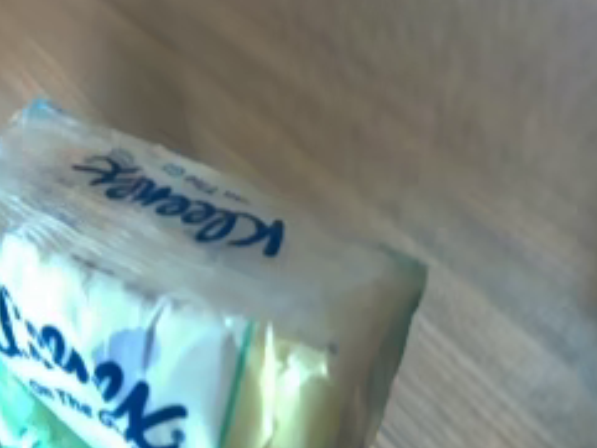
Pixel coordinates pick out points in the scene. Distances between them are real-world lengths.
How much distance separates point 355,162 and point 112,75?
11.7 cm

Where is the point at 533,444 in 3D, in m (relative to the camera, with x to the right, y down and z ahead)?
(0.042, 0.039, 0.143)

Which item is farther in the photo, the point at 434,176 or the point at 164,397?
the point at 434,176

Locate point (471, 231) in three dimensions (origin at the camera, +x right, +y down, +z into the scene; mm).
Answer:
(31, 2, 146)

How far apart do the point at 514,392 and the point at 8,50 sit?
0.874ft

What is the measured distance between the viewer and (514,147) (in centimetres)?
13.4

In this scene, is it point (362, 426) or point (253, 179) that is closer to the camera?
point (362, 426)

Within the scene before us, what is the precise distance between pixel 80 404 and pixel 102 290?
0.042 ft

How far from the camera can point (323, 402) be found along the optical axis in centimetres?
6.9

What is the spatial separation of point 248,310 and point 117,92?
19.6 centimetres

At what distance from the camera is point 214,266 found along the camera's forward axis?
79 millimetres

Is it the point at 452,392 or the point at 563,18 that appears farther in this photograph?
the point at 452,392

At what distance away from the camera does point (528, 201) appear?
0.440ft

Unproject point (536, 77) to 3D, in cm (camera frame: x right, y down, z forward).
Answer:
(3.7, -2.2, 12.8)

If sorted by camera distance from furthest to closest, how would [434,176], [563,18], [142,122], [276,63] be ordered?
[142,122] → [276,63] → [434,176] → [563,18]

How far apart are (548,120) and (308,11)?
0.205 ft

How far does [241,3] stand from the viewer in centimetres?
18.9

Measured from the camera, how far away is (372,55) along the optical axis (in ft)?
0.517

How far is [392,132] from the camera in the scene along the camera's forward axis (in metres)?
0.157

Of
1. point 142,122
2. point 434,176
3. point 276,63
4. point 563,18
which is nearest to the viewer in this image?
point 563,18

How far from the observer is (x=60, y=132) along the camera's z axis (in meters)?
0.100

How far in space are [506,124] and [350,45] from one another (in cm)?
4.0

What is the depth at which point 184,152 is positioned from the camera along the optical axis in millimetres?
227
